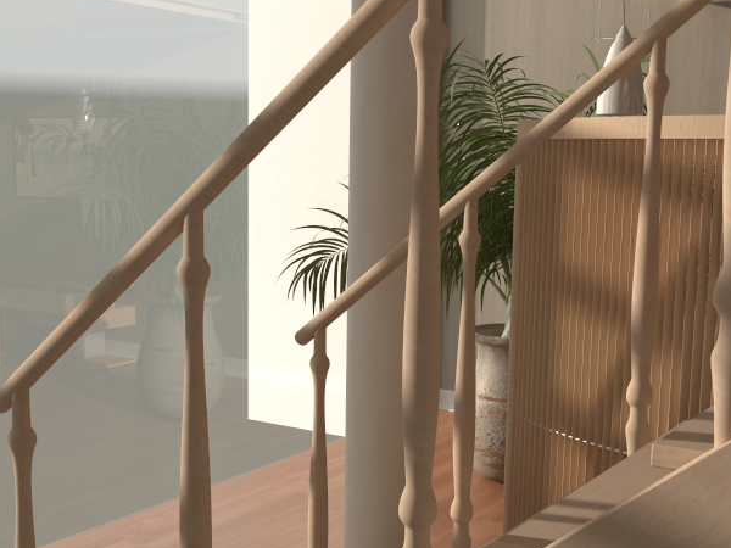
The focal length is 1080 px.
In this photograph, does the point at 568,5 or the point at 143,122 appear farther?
the point at 568,5

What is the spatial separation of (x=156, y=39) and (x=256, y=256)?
115cm

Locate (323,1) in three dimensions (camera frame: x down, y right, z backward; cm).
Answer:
(-137, -21, -552)

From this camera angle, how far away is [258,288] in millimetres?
5240

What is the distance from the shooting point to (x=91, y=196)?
4.32 m

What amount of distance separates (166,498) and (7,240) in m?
1.44

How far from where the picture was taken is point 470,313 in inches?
97.8

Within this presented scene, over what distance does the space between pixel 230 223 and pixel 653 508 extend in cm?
390

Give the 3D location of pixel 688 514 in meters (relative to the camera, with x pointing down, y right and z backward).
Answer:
(0.29, 0.38, -1.27)

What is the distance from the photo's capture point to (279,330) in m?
5.40

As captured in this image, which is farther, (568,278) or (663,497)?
(568,278)

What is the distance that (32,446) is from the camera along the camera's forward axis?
6.44ft

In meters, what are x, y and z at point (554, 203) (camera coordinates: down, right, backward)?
(-0.17, 0.47, -2.69)

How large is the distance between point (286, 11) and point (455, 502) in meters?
3.33

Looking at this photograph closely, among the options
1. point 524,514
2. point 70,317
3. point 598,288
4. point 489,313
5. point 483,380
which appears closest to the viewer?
point 70,317

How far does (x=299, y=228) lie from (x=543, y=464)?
269cm

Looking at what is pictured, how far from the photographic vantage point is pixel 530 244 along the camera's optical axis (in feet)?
9.16

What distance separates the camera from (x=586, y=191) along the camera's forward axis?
2.58 m

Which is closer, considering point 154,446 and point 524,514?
point 524,514

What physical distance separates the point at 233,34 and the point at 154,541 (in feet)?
7.43

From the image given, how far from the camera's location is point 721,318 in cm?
125

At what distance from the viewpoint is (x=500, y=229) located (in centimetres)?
491

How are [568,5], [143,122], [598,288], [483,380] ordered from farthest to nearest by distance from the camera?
1. [568,5]
2. [483,380]
3. [143,122]
4. [598,288]
